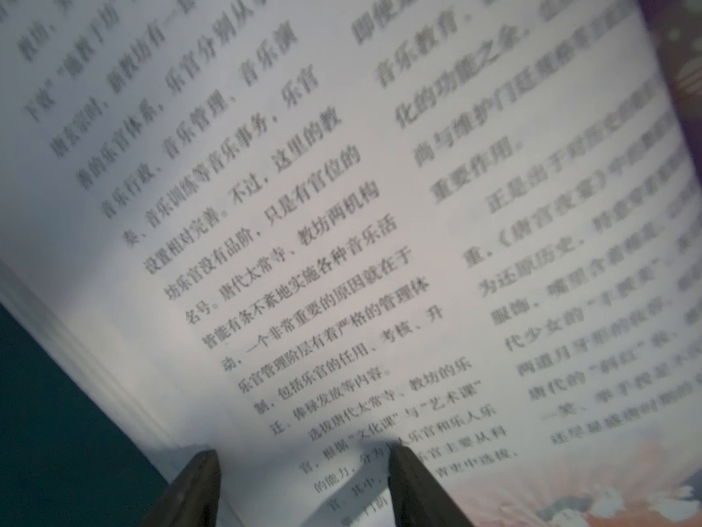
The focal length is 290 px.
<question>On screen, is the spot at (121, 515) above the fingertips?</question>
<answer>No.</answer>
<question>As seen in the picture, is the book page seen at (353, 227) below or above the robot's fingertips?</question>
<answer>In the picture, the book page seen at (353, 227) is above the robot's fingertips.</answer>
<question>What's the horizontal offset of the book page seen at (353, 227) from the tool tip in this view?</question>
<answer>My estimate is 1.0 centimeters right.</answer>
